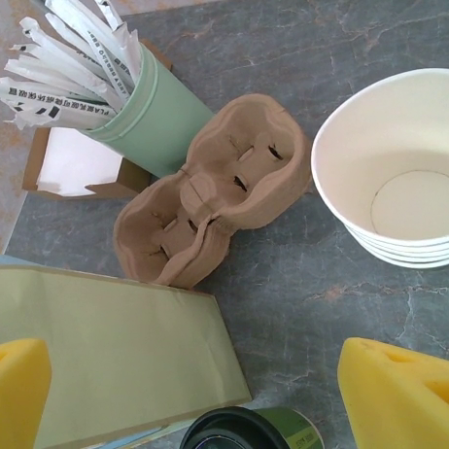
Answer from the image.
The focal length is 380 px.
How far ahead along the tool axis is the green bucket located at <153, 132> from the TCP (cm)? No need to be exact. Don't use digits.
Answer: Thirty centimetres
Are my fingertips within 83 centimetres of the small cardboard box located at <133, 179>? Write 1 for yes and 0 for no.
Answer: 1
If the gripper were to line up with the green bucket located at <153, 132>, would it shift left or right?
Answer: Left
